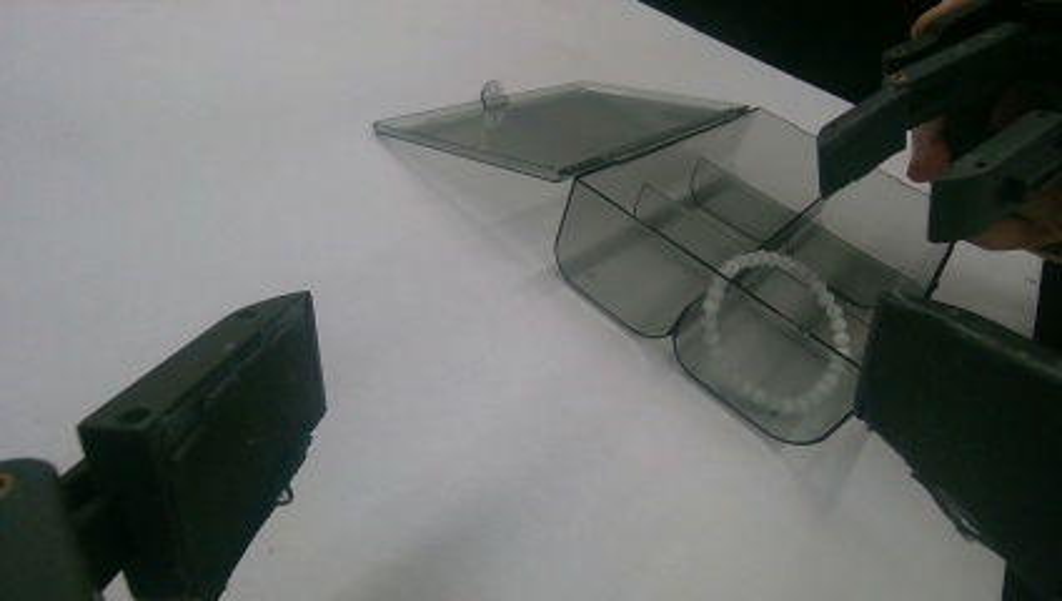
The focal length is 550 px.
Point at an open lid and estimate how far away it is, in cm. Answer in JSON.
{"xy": [564, 123], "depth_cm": 32.9}
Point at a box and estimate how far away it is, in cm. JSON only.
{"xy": [700, 226], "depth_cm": 28.9}
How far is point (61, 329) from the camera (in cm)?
15.6
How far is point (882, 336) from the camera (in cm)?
7.6
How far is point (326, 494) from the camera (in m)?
0.14
